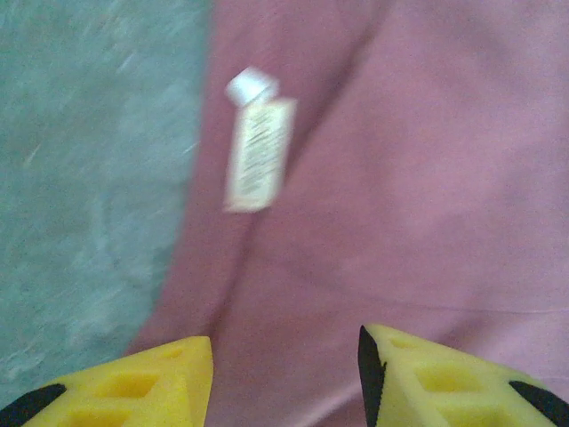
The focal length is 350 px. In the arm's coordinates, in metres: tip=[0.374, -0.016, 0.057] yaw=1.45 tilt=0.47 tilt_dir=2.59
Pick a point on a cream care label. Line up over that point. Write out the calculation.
Cream care label: at (260, 154)
Spot straight below the gripper: (263, 303)
Offset right in the image ≈ -0.001 m
Offset up in the image ≈ 0.056 m
Image right, in the arm's axes = (cos(yaw), sin(yaw)) = (cos(1.45), sin(1.45)) = (0.121, 0.993)
Image up, in the arm's axes = (-sin(yaw), cos(yaw)) = (-0.993, 0.121)
Move = offset right × image right + offset up × image up = -0.001 × (0.121, 0.993) + 0.056 × (-0.993, 0.121) = (-0.056, 0.006) m
Goal = tip + move = (0.374, -0.016) + (-0.056, 0.006) = (0.318, -0.010) m
Distance to move = √((-0.056)² + 0.006²) = 0.056 m
Lined up already (within 0.02 m)? 0.056 ≥ 0.02, so no
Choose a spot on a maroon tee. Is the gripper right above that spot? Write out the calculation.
Maroon tee: at (427, 178)
Spot straight below the gripper: (263, 303)
Offset right in the image ≈ 0.067 m
Offset up in the image ≈ 0.047 m
Image right, in the arm's axes = (cos(yaw), sin(yaw)) = (cos(1.45), sin(1.45)) = (0.121, 0.993)
Image up, in the arm's axes = (-sin(yaw), cos(yaw)) = (-0.993, 0.121)
Move = offset right × image right + offset up × image up = 0.067 × (0.121, 0.993) + 0.047 × (-0.993, 0.121) = (-0.039, 0.072) m
Goal = tip + move = (0.374, -0.016) + (-0.039, 0.072) = (0.335, 0.056) m
Distance to move = √((-0.039)² + 0.072²) = 0.082 m
Lined up (within 0.02 m)? 0.082 ≥ 0.02, so no
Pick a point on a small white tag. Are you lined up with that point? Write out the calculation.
Small white tag: at (251, 86)
Spot straight below the gripper: (263, 303)
Offset right in the image ≈ -0.004 m
Offset up in the image ≈ 0.080 m
Image right, in the arm's axes = (cos(yaw), sin(yaw)) = (cos(1.45), sin(1.45)) = (0.121, 0.993)
Image up, in the arm's axes = (-sin(yaw), cos(yaw)) = (-0.993, 0.121)
Move = offset right × image right + offset up × image up = -0.004 × (0.121, 0.993) + 0.080 × (-0.993, 0.121) = (-0.080, 0.006) m
Goal = tip + move = (0.374, -0.016) + (-0.080, 0.006) = (0.294, -0.010) m
Distance to move = √((-0.080)² + 0.006²) = 0.080 m
Lined up (within 0.02 m)? 0.080 ≥ 0.02, so no
